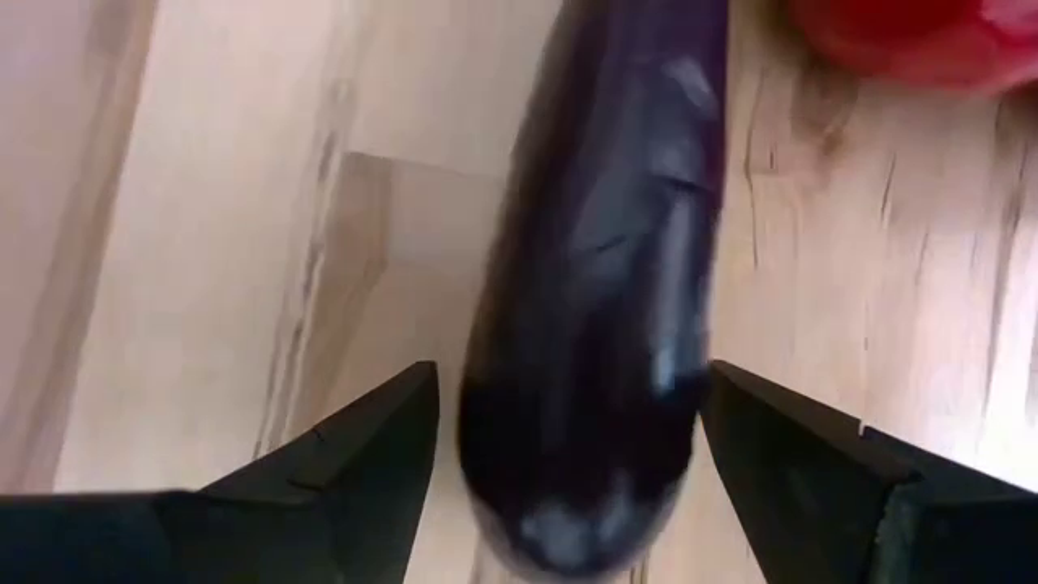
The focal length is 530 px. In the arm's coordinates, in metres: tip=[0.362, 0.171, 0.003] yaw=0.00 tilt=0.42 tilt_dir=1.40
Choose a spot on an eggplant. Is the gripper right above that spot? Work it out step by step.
Eggplant: pixel (594, 310)
Going straight down, the gripper lands at: (580, 383)
Gap right in the picture ≈ 0.001 m
Gap up in the picture ≈ 0.015 m
Picture right, in the arm's axes = (cos(yaw), sin(yaw)) = (cos(0.00), sin(0.00)) = (1.000, 0.000)
Picture up, in the arm's axes = (-sin(yaw), cos(yaw)) = (0.000, 1.000)
Move = gap right × picture right + gap up × picture up = 0.001 × (1.000, 0.000) + 0.015 × (0.000, 1.000) = (0.001, 0.015) m
New position = tip + move = (0.362, 0.171) + (0.001, 0.015) = (0.363, 0.186) m
Distance to move = √(0.001² + 0.015²) = 0.015 m
Lined up (within 0.02 m)? 0.015 < 0.02, so yes
